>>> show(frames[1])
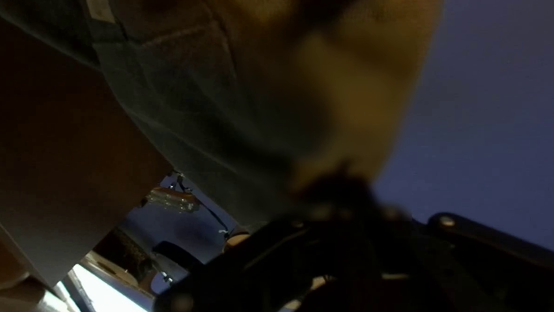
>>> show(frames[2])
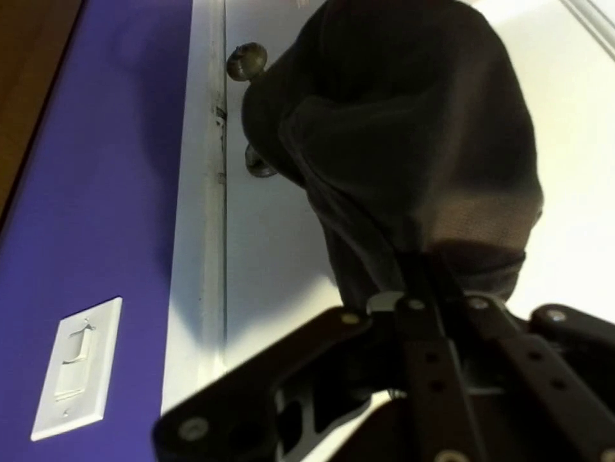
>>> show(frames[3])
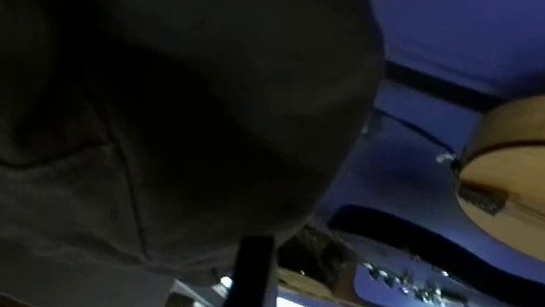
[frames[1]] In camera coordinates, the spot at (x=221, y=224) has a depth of 0.870 meters.
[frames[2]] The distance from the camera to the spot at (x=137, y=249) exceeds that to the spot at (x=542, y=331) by 0.427 meters.
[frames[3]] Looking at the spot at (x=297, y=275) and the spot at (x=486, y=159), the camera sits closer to the spot at (x=486, y=159).
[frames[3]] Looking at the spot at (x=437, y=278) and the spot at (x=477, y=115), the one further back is the spot at (x=437, y=278).
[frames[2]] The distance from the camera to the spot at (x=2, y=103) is 0.766 meters.
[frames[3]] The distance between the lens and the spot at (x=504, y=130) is 0.702 meters.
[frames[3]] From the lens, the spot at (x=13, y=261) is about 0.305 meters away.
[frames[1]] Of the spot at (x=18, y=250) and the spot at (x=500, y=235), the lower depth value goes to the spot at (x=500, y=235).
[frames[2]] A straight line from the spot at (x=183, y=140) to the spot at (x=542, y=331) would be 0.542 meters long.
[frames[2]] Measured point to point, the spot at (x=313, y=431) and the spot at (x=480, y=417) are 0.040 meters apart.
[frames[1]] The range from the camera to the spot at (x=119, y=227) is 1.428 meters.
